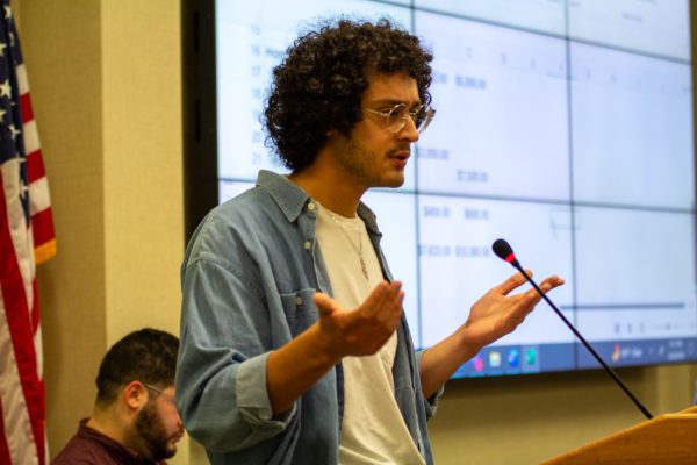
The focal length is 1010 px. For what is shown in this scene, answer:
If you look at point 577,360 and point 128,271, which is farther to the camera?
point 577,360

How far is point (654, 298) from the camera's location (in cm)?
434

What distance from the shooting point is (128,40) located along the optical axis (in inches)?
115

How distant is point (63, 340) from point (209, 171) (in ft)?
2.12

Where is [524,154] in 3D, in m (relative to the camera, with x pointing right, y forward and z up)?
(0.69, 3.93, 0.31)

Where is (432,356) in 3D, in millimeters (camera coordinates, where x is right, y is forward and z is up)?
(169, 2021, -248)

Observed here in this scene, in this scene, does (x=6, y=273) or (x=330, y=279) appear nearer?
(x=330, y=279)

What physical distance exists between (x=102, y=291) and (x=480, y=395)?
5.38 ft

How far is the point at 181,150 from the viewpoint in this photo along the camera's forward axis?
3.02 meters

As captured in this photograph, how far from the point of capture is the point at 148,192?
2920mm

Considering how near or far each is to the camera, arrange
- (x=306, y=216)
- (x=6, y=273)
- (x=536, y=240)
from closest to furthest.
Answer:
(x=306, y=216) < (x=6, y=273) < (x=536, y=240)

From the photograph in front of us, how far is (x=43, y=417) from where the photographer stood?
2.77m

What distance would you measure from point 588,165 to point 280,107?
244 cm

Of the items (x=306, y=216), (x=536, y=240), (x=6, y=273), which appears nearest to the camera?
(x=306, y=216)

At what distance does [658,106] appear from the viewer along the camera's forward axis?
177 inches

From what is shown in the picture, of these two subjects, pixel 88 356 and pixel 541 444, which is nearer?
pixel 88 356

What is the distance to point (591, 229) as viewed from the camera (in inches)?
162

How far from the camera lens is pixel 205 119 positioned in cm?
298

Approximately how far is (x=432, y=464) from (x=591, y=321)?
7.54 feet

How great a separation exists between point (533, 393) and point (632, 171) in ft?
3.47

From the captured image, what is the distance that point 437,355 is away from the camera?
6.61ft

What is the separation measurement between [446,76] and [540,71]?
0.53 metres

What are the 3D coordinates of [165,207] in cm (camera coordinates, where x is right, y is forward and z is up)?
(-53, 295, 7)
